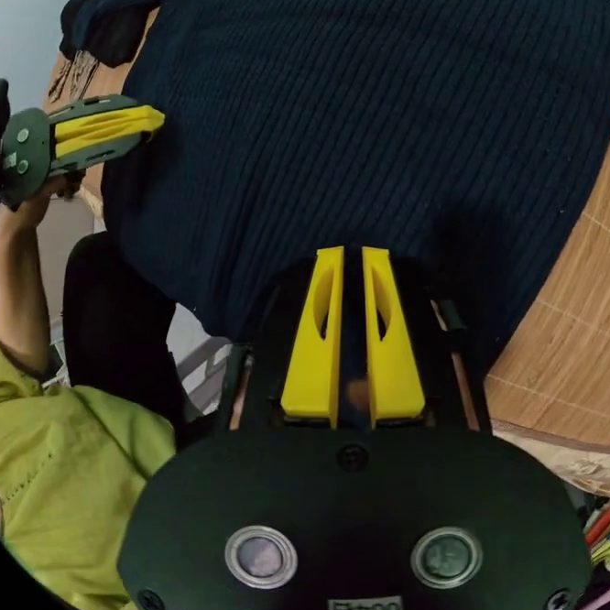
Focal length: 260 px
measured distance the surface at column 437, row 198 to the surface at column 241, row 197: 20.1 cm
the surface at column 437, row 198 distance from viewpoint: 18.5 cm
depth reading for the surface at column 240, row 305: 30.8 cm
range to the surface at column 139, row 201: 35.0 cm
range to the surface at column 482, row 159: 15.6 cm
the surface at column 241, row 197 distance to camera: 25.9 cm
